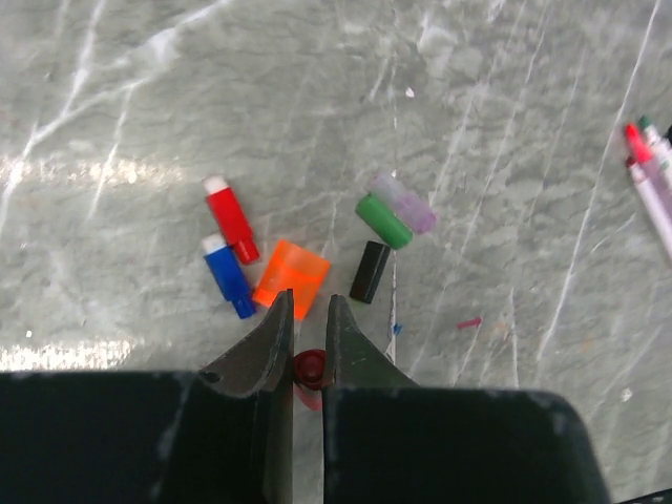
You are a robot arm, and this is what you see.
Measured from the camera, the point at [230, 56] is 19 centimeters away.
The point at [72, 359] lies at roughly 17 centimeters from the camera.
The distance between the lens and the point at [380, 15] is 21 centimeters.
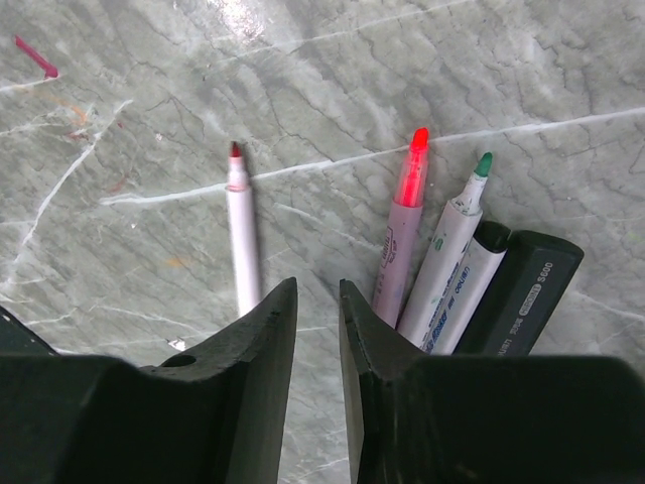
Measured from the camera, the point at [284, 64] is 13 centimeters away.
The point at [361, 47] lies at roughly 12 centimeters from the camera.
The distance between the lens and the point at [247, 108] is 14 centimeters.
